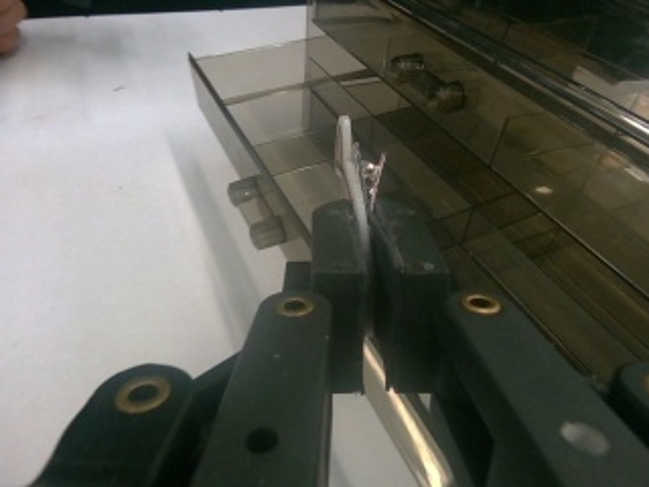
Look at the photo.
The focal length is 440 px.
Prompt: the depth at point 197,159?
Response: about 266 millimetres

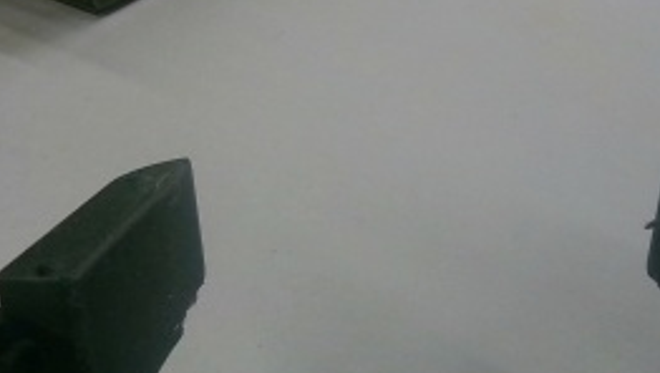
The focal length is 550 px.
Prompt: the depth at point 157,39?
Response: about 251 millimetres

